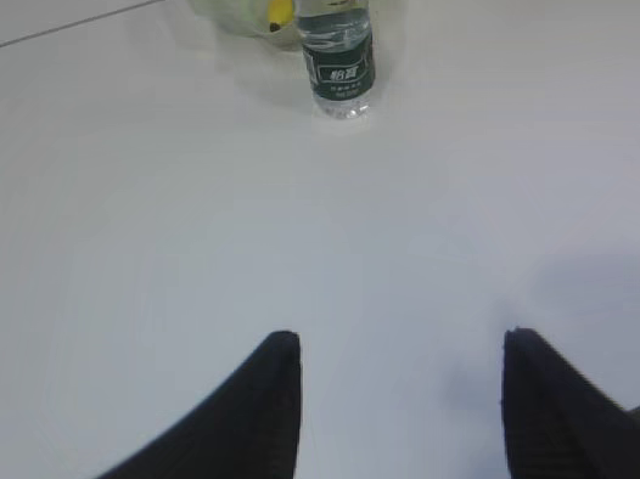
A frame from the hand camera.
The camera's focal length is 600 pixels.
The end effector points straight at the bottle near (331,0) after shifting 5cm left and 6cm up.
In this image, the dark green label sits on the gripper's left.
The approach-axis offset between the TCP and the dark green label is 41cm.
